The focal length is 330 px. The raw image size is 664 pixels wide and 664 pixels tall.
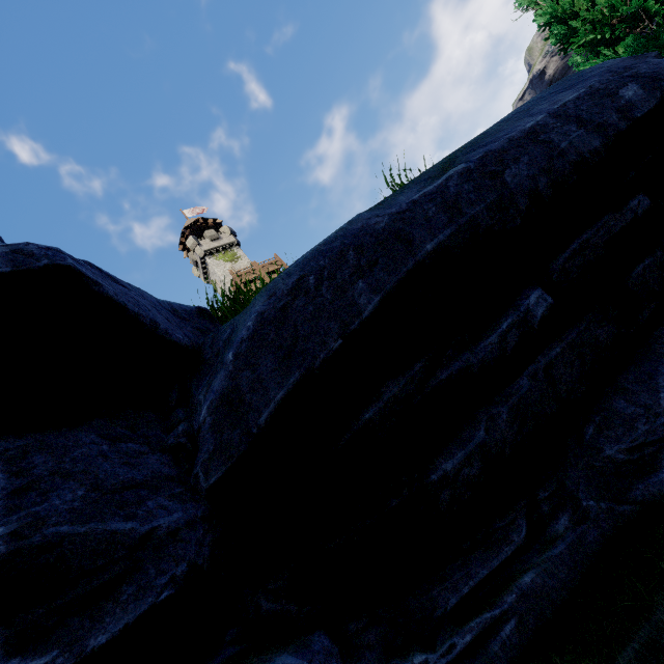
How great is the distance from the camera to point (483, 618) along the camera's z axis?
8.09ft

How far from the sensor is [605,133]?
2357mm

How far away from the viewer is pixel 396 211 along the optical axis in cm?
221

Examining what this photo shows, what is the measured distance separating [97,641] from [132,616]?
123 millimetres

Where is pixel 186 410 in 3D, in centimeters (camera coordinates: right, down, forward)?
(-109, 59, 249)

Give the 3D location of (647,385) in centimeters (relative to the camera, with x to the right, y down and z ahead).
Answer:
(256, 43, 269)

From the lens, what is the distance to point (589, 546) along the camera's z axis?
244 cm

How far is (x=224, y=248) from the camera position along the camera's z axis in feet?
151

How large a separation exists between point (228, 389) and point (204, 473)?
1.63 feet

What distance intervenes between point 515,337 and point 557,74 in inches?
3564

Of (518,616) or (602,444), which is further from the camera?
(602,444)

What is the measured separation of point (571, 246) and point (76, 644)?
3.49m

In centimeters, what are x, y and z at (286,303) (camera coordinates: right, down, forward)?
(-29, -18, 213)

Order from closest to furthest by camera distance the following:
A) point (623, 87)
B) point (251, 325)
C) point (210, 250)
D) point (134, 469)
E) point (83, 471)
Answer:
point (83, 471)
point (134, 469)
point (251, 325)
point (623, 87)
point (210, 250)

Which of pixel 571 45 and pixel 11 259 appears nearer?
pixel 11 259

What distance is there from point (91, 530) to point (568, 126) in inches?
146

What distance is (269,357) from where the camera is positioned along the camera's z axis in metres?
2.04

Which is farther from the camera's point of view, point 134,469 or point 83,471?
point 134,469

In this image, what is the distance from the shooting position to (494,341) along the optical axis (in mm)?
2195

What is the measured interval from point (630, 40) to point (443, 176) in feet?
33.2

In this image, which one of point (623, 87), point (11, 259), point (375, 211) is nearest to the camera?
point (11, 259)

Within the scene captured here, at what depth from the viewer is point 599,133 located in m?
2.36

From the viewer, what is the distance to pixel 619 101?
2475 millimetres
